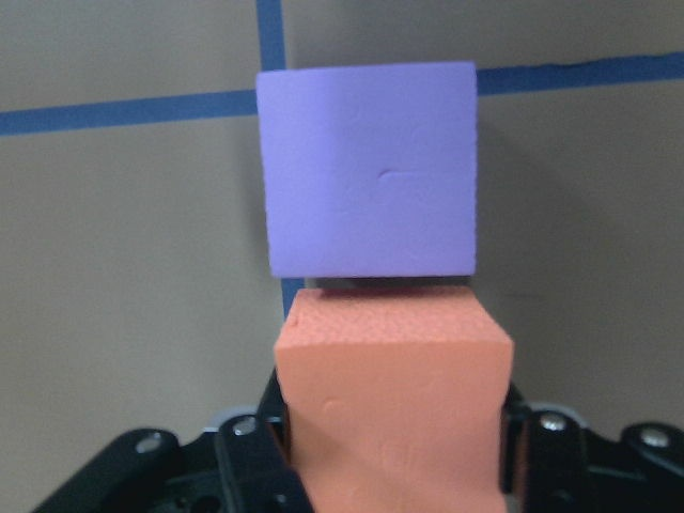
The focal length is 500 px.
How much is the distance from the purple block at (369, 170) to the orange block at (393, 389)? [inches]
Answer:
Straight line: 2.3 in.
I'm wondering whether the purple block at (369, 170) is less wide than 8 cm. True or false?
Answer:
true
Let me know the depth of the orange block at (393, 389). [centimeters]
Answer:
The orange block at (393, 389) sits about 12.6 cm away.
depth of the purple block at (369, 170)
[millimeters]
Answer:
It's roughly 139 mm from the lens.
